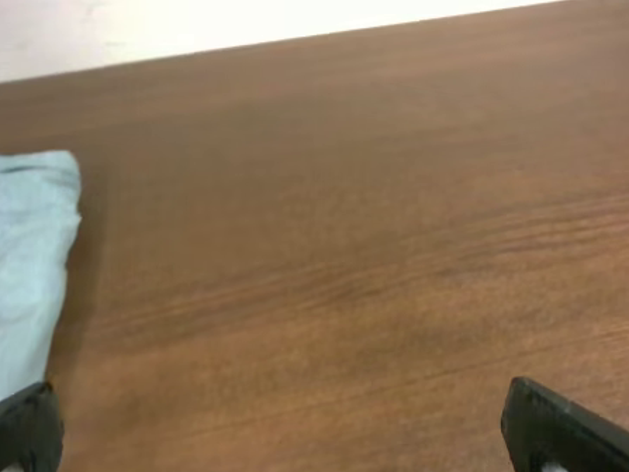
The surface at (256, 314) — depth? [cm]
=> From the lens, the surface at (256, 314) is about 28.1 cm away.
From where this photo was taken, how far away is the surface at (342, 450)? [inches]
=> The surface at (342, 450) is at a depth of 8.8 in.
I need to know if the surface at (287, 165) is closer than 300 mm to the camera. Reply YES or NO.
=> NO
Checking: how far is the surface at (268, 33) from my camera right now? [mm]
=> The distance between the lens and the surface at (268, 33) is 581 mm.
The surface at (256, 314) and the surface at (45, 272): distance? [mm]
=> The distance separating the surface at (256, 314) and the surface at (45, 272) is roughly 131 mm.
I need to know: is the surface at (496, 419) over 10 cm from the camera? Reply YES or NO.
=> YES
